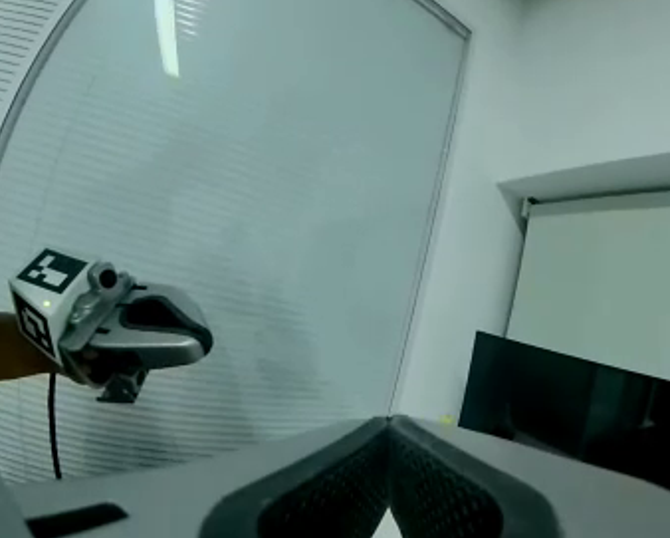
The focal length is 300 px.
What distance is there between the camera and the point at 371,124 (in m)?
0.839

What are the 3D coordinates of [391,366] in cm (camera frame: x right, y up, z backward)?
(16.7, -29.8, -87.4)

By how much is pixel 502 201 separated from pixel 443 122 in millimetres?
391

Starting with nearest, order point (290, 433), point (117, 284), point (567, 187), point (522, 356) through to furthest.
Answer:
1. point (117, 284)
2. point (522, 356)
3. point (290, 433)
4. point (567, 187)

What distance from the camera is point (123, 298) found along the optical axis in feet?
0.854

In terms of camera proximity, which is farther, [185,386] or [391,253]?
[391,253]

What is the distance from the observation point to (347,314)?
0.821 meters

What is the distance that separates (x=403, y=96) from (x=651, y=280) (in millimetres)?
955

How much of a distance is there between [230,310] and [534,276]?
1014 millimetres

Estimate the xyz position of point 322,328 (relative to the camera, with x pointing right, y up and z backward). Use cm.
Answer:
(-3.6, -15.8, -79.3)

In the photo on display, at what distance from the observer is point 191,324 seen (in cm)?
24.4

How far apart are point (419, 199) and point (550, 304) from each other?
0.594m

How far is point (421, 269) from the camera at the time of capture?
2.998 ft

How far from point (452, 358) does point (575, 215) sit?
683mm

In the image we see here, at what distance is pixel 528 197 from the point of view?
3.403 feet

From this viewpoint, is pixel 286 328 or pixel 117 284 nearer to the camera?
pixel 117 284

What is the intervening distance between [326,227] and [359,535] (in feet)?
2.423

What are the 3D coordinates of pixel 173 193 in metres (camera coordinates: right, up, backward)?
(-0.372, 0.170, -0.658)

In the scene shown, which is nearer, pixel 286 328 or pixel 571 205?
pixel 286 328

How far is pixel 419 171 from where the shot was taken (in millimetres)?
904

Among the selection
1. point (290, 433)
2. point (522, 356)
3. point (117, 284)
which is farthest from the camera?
point (290, 433)

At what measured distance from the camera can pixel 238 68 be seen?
0.696 m

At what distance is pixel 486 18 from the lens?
3.328 ft
